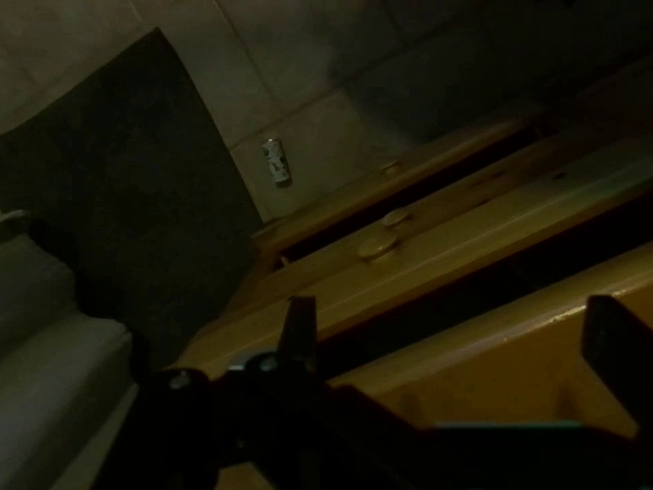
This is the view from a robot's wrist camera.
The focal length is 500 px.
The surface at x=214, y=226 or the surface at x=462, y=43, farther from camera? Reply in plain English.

Out of the surface at x=214, y=226 and the surface at x=462, y=43, the one further from the camera is the surface at x=214, y=226.

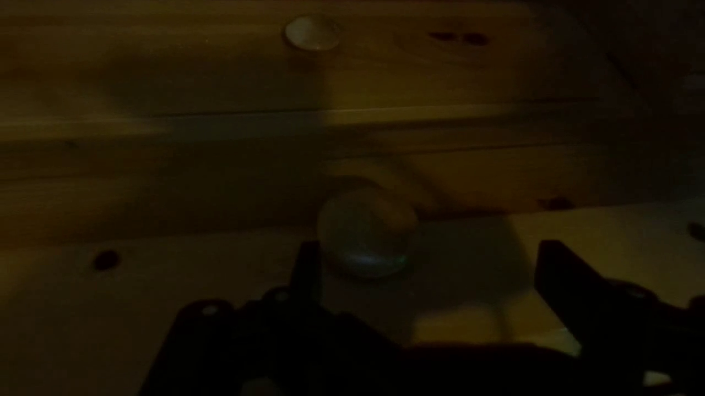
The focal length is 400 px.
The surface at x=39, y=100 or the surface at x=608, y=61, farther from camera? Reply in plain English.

Out of the surface at x=39, y=100 and the surface at x=608, y=61, the one further from the camera is the surface at x=608, y=61.

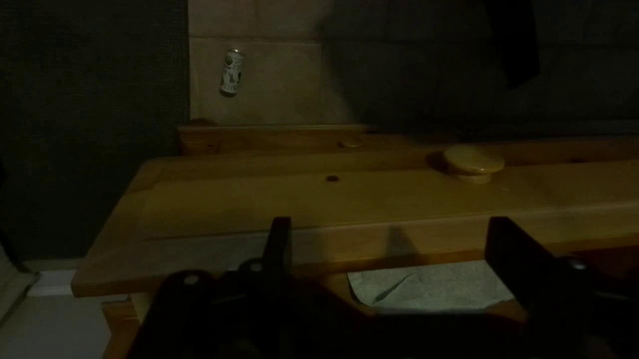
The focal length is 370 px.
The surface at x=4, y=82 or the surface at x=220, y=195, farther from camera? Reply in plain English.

Out of the surface at x=4, y=82 and the surface at x=220, y=195, the one further from the camera is the surface at x=4, y=82.

